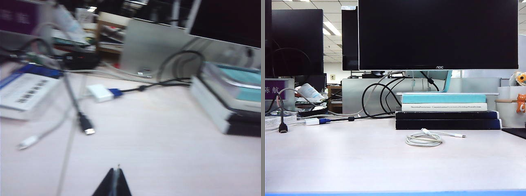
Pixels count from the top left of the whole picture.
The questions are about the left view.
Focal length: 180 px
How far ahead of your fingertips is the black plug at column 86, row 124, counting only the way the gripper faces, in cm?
20.1cm
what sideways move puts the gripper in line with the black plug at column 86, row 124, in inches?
left: 3.0in
